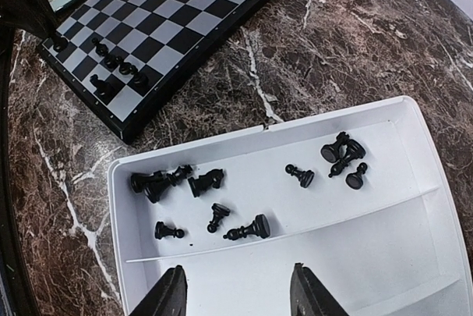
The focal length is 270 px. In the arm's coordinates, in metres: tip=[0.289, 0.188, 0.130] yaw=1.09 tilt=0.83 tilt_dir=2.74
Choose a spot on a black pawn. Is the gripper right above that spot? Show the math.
Black pawn: pixel (221, 211)
Where the gripper would land: (252, 263)
Offset right in the image ≈ -0.024 m
Offset up in the image ≈ 0.043 m
Image right, in the arm's axes = (cos(yaw), sin(yaw)) = (cos(1.09), sin(1.09)) = (0.462, 0.887)
Image up, in the arm's axes = (-sin(yaw), cos(yaw)) = (-0.887, 0.462)
Move = offset right * image right + offset up * image up = -0.024 * (0.462, 0.887) + 0.043 * (-0.887, 0.462) = (-0.049, -0.001) m
Goal = tip + move = (0.289, 0.188) + (-0.049, -0.001) = (0.240, 0.187) m
Distance to move = sqrt((-0.049)^2 + (-0.001)^2) = 0.049 m
Lined up (within 0.02 m)? 0.049 >= 0.02, so no
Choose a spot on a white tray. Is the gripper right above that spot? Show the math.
White tray: pixel (382, 243)
Where the gripper would land: (252, 263)
Offset right in the image ≈ 0.111 m
Offset up in the image ≈ 0.008 m
Image right, in the arm's axes = (cos(yaw), sin(yaw)) = (cos(1.09), sin(1.09)) = (0.462, 0.887)
Image up, in the arm's axes = (-sin(yaw), cos(yaw)) = (-0.887, 0.462)
Move = offset right * image right + offset up * image up = 0.111 * (0.462, 0.887) + 0.008 * (-0.887, 0.462) = (0.044, 0.102) m
Goal = tip + move = (0.289, 0.188) + (0.044, 0.102) = (0.333, 0.290) m
Distance to move = sqrt(0.044^2 + 0.102^2) = 0.111 m
Lined up (within 0.02 m)? 0.111 >= 0.02, so no
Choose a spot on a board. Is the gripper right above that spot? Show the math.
Board: pixel (162, 21)
Where the gripper would land: (252, 263)
Offset right in the image ≈ -0.104 m
Offset up in the image ≈ 0.266 m
Image right, in the arm's axes = (cos(yaw), sin(yaw)) = (cos(1.09), sin(1.09)) = (0.462, 0.887)
Image up, in the arm's axes = (-sin(yaw), cos(yaw)) = (-0.887, 0.462)
Move = offset right * image right + offset up * image up = -0.104 * (0.462, 0.887) + 0.266 * (-0.887, 0.462) = (-0.284, 0.031) m
Goal = tip + move = (0.289, 0.188) + (-0.284, 0.031) = (0.005, 0.219) m
Distance to move = sqrt((-0.284)^2 + 0.031^2) = 0.286 m
Lined up (within 0.02 m)? 0.286 >= 0.02, so no
